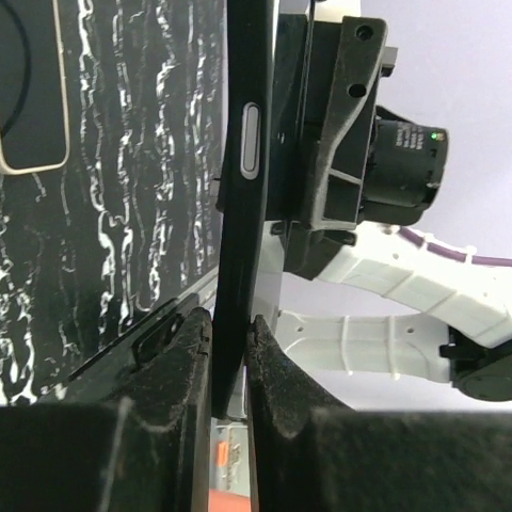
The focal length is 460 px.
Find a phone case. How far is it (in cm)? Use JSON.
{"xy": [244, 213], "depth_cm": 11.4}
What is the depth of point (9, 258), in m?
0.317
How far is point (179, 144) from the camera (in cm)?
59.5
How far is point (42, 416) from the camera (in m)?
0.033
